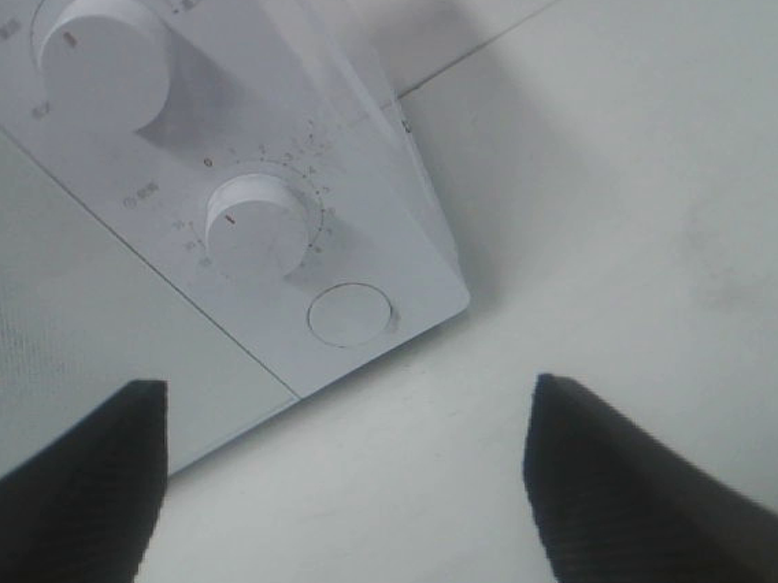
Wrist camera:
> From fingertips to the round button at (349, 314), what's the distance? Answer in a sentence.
The round button at (349, 314) is located 0.17 m from the end effector's fingertips.
